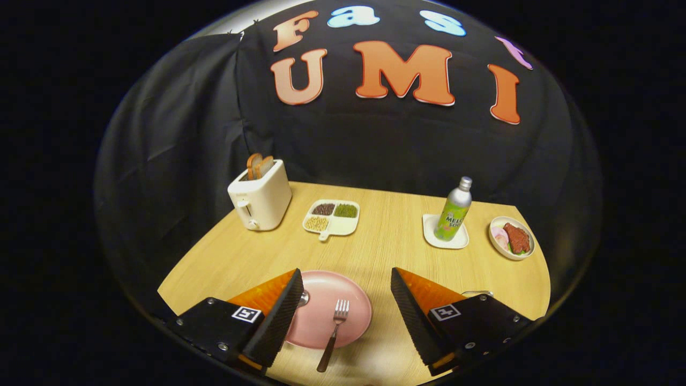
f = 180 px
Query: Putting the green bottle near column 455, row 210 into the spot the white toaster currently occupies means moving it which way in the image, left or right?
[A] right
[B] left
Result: B
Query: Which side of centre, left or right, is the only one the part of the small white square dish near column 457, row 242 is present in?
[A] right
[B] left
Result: A
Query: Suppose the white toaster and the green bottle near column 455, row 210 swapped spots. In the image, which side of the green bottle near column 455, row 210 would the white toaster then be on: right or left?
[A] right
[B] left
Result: A
